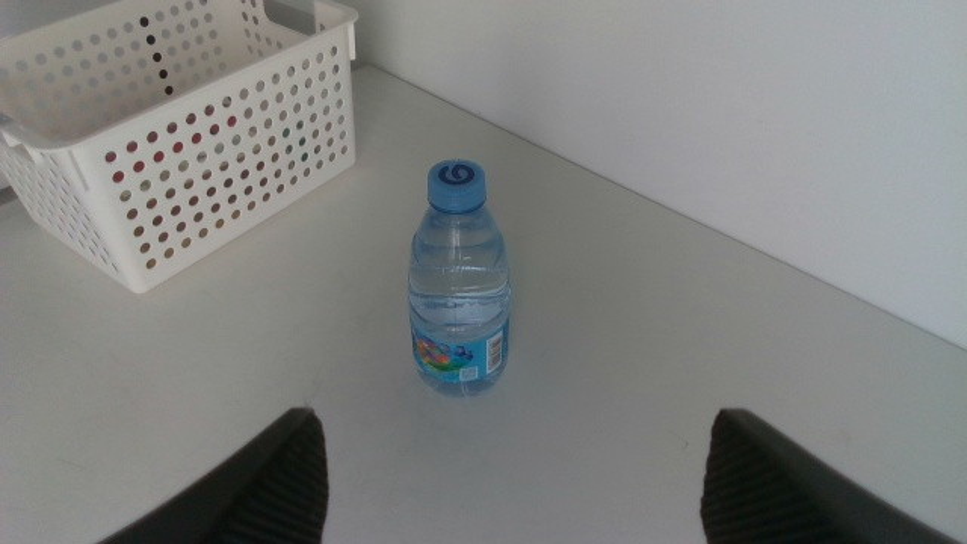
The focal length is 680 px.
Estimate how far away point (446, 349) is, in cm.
42.6
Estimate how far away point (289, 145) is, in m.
0.591
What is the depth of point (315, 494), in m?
0.110
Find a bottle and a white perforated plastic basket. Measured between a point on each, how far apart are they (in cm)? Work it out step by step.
Bottle: at (458, 256), depth ≈ 38.5 cm
White perforated plastic basket: at (176, 103), depth ≈ 47.2 cm
Gap in the image plane ≈ 22.4 cm
Depth gap = 47.2 - 38.5 = 8.7 cm
Straight-line distance = sqrt(gap in the image plane^2 + depth gap^2) = sqrt(22.4^2 + 8.7^2) = 24.0 cm
